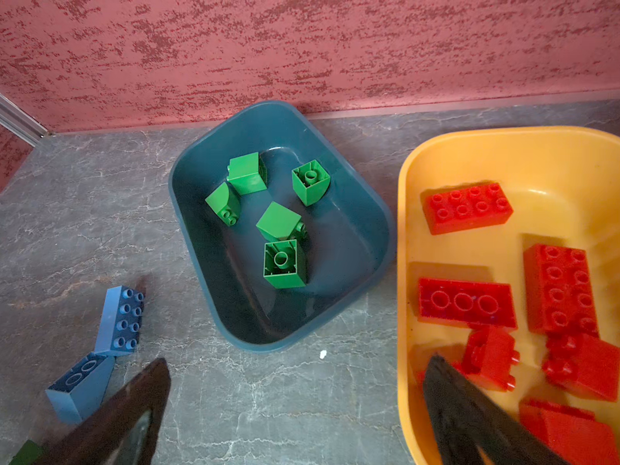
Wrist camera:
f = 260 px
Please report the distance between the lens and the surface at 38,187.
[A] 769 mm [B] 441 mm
B
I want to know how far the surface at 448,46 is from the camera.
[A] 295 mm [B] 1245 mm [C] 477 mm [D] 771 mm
A
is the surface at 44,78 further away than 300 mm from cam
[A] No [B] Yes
B
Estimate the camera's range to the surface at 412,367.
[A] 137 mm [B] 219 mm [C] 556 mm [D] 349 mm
B
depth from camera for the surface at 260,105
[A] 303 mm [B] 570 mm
A
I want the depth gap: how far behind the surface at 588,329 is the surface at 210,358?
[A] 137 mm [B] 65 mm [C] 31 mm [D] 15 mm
B
